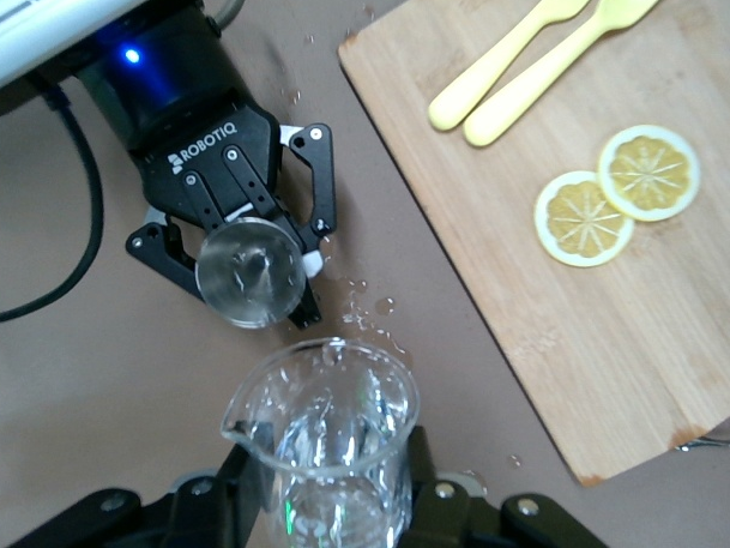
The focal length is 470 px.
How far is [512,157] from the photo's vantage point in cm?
29.4

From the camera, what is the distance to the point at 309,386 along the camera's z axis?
157 millimetres

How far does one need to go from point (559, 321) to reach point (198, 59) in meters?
0.246

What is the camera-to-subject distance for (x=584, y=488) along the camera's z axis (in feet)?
0.974

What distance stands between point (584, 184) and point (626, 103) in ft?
0.183

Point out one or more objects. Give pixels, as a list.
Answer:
- clear glass beaker [323,453]

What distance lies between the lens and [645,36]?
28.3 centimetres

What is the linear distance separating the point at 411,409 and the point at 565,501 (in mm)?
211

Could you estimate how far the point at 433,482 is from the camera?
0.118 metres

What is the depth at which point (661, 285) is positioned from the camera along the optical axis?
0.910ft

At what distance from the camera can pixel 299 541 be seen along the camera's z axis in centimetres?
12.9

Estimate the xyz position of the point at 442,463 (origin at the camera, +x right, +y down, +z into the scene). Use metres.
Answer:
(0.053, 0.129, 0.313)

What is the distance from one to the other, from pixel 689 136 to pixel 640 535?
0.826ft

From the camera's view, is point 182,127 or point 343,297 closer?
point 182,127

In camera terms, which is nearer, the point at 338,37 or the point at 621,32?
the point at 621,32

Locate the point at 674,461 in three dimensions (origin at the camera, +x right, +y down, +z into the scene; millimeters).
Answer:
(196, 119, 288)

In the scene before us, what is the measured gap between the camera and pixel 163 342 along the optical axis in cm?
35.2

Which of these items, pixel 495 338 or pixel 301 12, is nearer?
pixel 495 338
